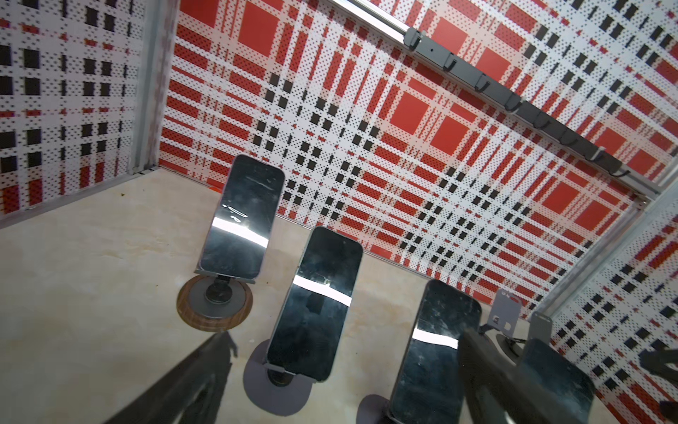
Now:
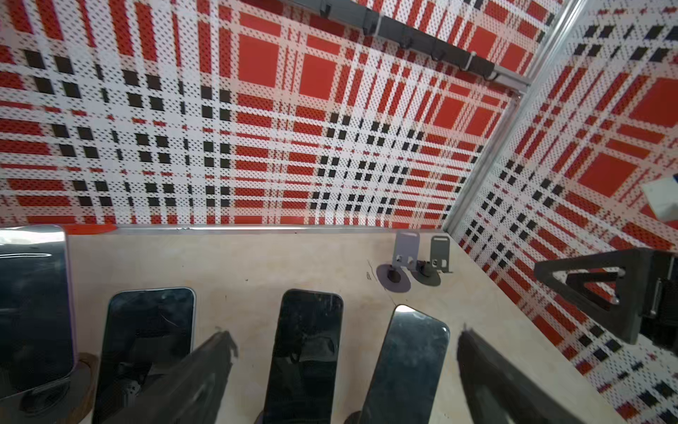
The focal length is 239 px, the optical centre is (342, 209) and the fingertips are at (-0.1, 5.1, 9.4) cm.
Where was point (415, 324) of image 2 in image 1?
[552, 364]
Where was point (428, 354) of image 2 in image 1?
[569, 402]
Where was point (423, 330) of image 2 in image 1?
[562, 373]
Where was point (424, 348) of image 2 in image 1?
[564, 393]
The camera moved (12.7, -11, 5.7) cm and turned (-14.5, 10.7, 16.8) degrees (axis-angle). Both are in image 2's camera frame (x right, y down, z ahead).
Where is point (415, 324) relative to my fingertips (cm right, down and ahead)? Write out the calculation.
In image 1: (552, 364)
Lens distortion: small
With the camera's turn undone = (552, 364) rotated by (14.5, -10.7, -16.8) degrees = (490, 230)
Disparity in y = 230 − 324 = -94 px
Pixels from centre = 230 − 209 = 21 px
Depth = (focal length × move down − pixels from centre × move ahead) ÷ disparity = (239 × (-11) − 21 × 5.7) ÷ (-94) = (-2629 − 119.7) ÷ (-94) = -2748.7 ÷ (-94) = 29.2 cm
Right of the camera ≈ 8.9 cm
Down from the camera ≈ 13.3 cm
From the fingertips = (right, down, depth) − fingertips = (8.9, 13.3, 29.2) − (-0.1, 5.1, 9.4) = (9.0, 8.2, 19.8) cm
Between the fingers? no
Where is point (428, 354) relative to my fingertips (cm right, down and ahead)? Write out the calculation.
In image 1: (569, 402)
Lens distortion: small
With the camera's turn undone = (569, 402) rotated by (14.5, -10.7, -16.8) degrees = (504, 252)
Disparity in y = 252 − 354 = -102 px
Pixels from centre = 252 − 209 = 43 px
Depth = (focal length × move down − pixels from centre × move ahead) ÷ disparity = (239 × (-11) − 43 × 5.7) ÷ (-102) = (-2629 − 245.1) ÷ (-102) = -2874.1 ÷ (-102) = 28.2 cm
Right of the camera ≈ 10.1 cm
Down from the camera ≈ 16.1 cm
From the fingertips = (right, down, depth) − fingertips = (10.1, 16.1, 28.2) − (-0.1, 5.1, 9.4) = (10.2, 11.0, 18.8) cm
Between the fingers? no
